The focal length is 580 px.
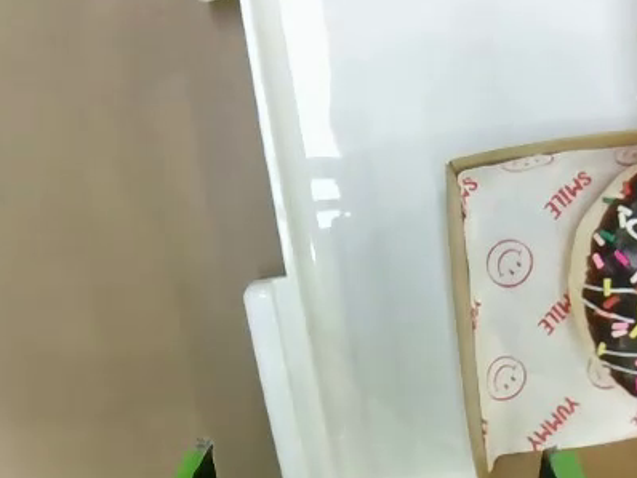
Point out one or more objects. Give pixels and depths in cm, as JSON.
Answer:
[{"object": "bare counter", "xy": [24, 221], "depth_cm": 19.9}]

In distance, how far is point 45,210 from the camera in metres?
0.197

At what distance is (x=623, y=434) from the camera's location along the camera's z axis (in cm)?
19.2

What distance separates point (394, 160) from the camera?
0.601 ft

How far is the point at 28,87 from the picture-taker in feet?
0.630

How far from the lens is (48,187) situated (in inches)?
7.71

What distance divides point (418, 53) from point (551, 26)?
0.150ft

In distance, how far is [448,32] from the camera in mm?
177

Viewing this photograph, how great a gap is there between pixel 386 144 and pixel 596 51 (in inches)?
3.08

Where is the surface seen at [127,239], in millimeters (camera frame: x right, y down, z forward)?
(-66, -1, 195)

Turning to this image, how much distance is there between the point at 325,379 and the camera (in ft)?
0.634

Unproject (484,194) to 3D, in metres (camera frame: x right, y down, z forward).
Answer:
(0.053, -0.015, 0.183)

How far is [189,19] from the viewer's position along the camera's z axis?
0.183 m

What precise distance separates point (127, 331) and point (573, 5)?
0.191m

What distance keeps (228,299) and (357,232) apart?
1.94 inches
